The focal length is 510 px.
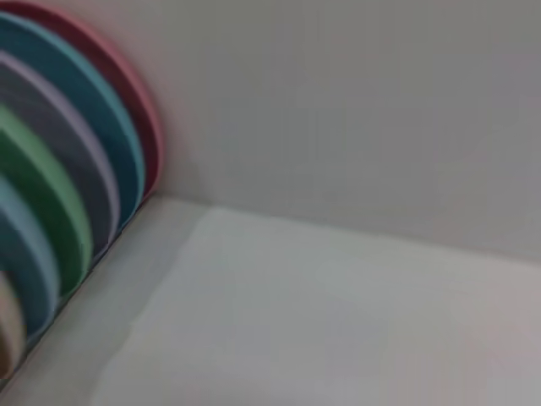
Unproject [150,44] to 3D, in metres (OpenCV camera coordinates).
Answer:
(-0.088, -0.112, 0.361)

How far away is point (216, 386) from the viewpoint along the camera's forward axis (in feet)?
1.094

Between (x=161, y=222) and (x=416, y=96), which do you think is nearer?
(x=416, y=96)

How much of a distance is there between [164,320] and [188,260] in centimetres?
5.7

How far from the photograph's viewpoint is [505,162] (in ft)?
1.149

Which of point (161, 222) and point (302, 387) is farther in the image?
point (161, 222)

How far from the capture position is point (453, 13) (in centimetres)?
29.9

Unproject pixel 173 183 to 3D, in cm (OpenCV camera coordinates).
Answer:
(-9.1, -1.9, 45.4)

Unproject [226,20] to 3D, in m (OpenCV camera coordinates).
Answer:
(-0.032, -0.118, 0.332)

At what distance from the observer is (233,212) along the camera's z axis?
1.481ft

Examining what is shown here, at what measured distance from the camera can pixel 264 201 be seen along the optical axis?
0.435 meters

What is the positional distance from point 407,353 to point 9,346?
0.242 metres

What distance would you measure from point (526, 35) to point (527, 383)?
21.1 cm

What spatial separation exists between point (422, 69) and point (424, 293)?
0.529ft

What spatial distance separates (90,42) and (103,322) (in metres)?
0.200

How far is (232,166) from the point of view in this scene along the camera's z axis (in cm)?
42.0

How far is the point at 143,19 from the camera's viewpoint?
34.9cm

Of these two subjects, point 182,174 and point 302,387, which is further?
point 182,174

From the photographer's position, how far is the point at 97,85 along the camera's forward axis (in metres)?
0.350

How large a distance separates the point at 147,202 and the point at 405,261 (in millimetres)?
235

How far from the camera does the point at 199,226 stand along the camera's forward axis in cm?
44.4
